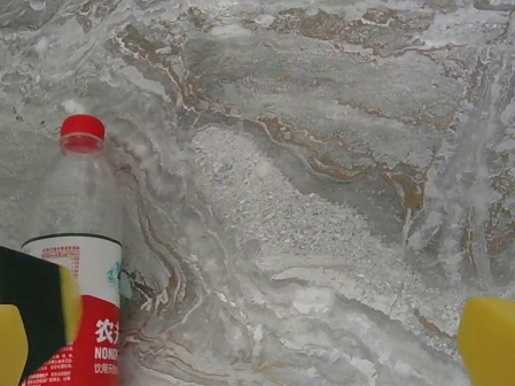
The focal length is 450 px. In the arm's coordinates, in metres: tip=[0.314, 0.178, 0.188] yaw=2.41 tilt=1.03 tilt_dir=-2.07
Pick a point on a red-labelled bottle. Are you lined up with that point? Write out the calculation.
Red-labelled bottle: pixel (76, 221)
Where the gripper would land if it went straight down: (363, 380)
Gap right in the picture ≈ -0.156 m
Gap up in the picture ≈ 0.093 m
Picture right, in the arm's axes = (cos(yaw), sin(yaw)) = (cos(2.41), sin(2.41)) = (-0.744, 0.668)
Picture up, in the arm's axes = (-sin(yaw), cos(yaw)) = (-0.668, -0.744)
Move = gap right × picture right + gap up × picture up = -0.156 × (-0.744, 0.668) + 0.093 × (-0.668, -0.744) = (0.054, -0.173) m
New position = tip + move = (0.314, 0.178) + (0.054, -0.173) = (0.368, 0.005) m
Distance to move = √(0.054² + (-0.173)²) = 0.181 m
Lined up (within 0.02 m)? 0.181 ≥ 0.02, so no
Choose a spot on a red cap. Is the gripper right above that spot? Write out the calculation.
Red cap: pixel (78, 123)
Where the gripper would land if it went straight down: (363, 380)
Gap right in the picture ≈ -0.172 m
Gap up in the picture ≈ 0.174 m
Picture right, in the arm's axes = (cos(yaw), sin(yaw)) = (cos(2.41), sin(2.41)) = (-0.744, 0.668)
Picture up, in the arm's axes = (-sin(yaw), cos(yaw)) = (-0.668, -0.744)
Move = gap right × picture right + gap up × picture up = -0.172 × (-0.744, 0.668) + 0.174 × (-0.668, -0.744) = (0.012, -0.244) m
New position = tip + move = (0.314, 0.178) + (0.012, -0.244) = (0.326, -0.066) m
Distance to move = √(0.012² + (-0.244)²) = 0.244 m
Lined up (within 0.02 m)? 0.244 ≥ 0.02, so no
